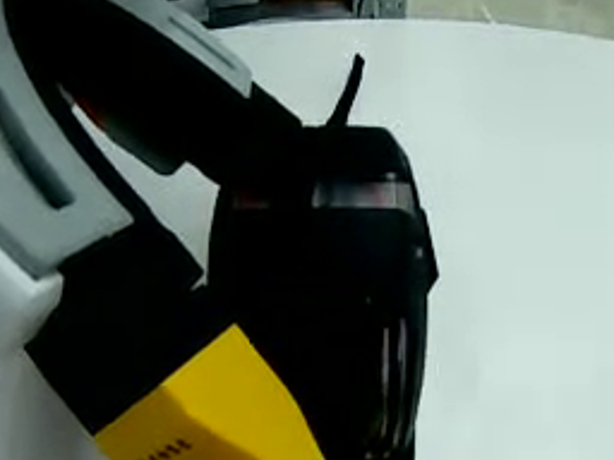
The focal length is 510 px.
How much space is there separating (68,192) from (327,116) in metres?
0.225

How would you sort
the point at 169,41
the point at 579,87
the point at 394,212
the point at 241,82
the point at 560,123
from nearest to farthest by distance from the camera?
the point at 394,212, the point at 169,41, the point at 241,82, the point at 560,123, the point at 579,87

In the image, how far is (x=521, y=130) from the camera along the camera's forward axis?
10.61 inches

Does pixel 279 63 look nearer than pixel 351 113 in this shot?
No

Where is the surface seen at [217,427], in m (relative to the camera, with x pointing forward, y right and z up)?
(0.071, -0.014, -0.029)

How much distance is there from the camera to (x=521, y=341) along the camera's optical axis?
167 mm

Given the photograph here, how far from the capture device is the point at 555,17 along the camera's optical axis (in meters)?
2.629

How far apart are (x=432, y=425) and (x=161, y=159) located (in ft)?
0.389

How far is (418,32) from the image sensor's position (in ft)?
1.250

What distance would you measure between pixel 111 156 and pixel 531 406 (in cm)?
24.3

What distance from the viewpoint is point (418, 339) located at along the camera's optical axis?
0.309 ft

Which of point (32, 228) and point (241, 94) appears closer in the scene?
point (32, 228)

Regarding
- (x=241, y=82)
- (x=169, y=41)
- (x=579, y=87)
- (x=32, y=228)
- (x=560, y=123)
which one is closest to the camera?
(x=32, y=228)

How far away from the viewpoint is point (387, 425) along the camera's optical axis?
93 millimetres

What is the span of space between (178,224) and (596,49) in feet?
1.244

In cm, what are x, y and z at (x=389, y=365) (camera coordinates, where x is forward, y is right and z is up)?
(9.2, 1.5, -2.5)

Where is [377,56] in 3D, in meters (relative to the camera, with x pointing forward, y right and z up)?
(0.346, 0.049, 0.125)

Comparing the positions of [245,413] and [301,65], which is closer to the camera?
[245,413]

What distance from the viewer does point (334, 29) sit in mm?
388

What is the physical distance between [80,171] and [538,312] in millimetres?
164

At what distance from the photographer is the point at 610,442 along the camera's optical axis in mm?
134

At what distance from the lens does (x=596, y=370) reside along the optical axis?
0.155 meters

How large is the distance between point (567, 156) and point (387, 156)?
189mm
